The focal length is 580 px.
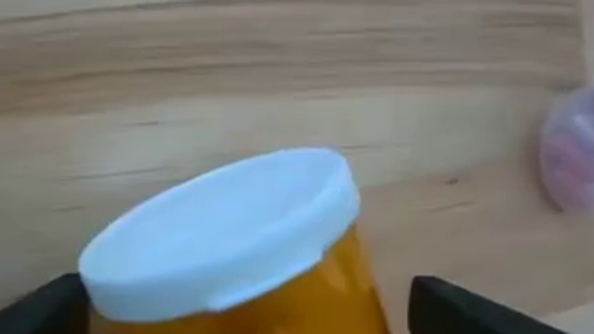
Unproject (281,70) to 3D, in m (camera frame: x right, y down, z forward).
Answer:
(-0.004, -0.020, 0.119)

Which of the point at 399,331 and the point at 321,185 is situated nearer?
the point at 321,185

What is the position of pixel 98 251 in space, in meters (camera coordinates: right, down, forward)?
(-0.034, 0.014, 0.093)

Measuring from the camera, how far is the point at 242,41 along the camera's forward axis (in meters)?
0.115

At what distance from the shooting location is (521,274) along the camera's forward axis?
0.494 feet

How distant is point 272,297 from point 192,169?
0.123 feet

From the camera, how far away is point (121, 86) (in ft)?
0.343

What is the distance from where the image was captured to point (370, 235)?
13.1 centimetres

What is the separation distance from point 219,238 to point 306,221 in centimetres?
1.3

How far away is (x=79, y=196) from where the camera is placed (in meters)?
0.102

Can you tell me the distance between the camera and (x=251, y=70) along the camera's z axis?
116 millimetres

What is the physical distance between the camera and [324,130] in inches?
4.89

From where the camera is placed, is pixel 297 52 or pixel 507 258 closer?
pixel 297 52

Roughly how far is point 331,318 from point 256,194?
0.023 m

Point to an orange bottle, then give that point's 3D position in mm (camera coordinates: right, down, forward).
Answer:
(256,310), at (-6, 21, 83)

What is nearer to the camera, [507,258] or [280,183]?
[280,183]

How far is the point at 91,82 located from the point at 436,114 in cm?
7.7

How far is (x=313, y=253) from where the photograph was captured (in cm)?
8.7
